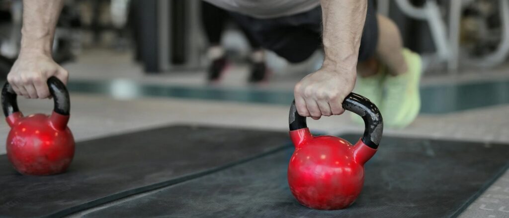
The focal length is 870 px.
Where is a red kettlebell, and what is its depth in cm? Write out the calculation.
Location: (331, 159)
Edge pixels: (301, 203), (370, 102)
Apparent size = √((370 − 301)² + (203 − 102)²) = 122 px
Physical size ≈ 22.3 cm
Distance = focal length × physical size / apparent size = 870 × 22.3 / 122 = 159.0 cm
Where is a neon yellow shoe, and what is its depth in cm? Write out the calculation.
Location: (402, 94)
Edge pixels: (393, 127), (414, 52)
Apparent size = √((414 − 393)² + (127 − 52)²) = 78 px
Physical size ≈ 23.8 cm
Distance = focal length × physical size / apparent size = 870 × 23.8 / 78 = 265.5 cm
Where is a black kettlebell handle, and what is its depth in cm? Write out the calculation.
Location: (356, 108)
Edge pixels: (290, 113), (382, 121)
Apparent size = √((382 − 290)² + (121 − 113)²) = 92 px
Physical size ≈ 16.7 cm
Distance = focal length × physical size / apparent size = 870 × 16.7 / 92 = 157.9 cm
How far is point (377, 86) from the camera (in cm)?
264.7
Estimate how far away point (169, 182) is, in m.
1.82
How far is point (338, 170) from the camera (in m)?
1.56
